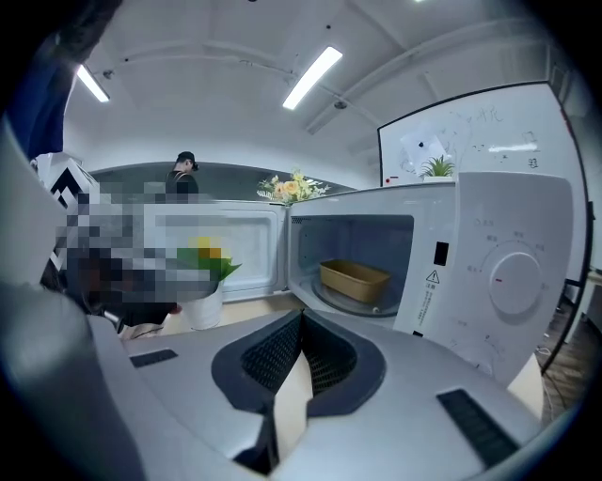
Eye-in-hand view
What's the depth to the spot at pixel (416,240)? (in cm) Format: JSON
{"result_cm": 12.6}
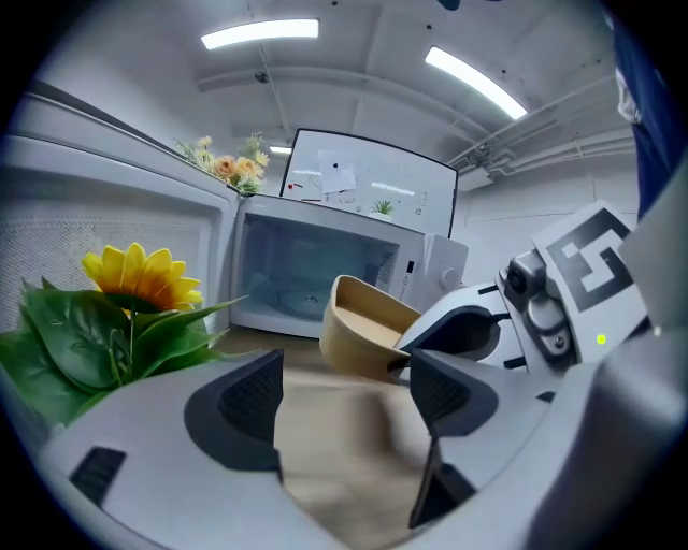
What's the depth to the spot at pixel (206,221)? (in cm) Format: JSON
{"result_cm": 17.1}
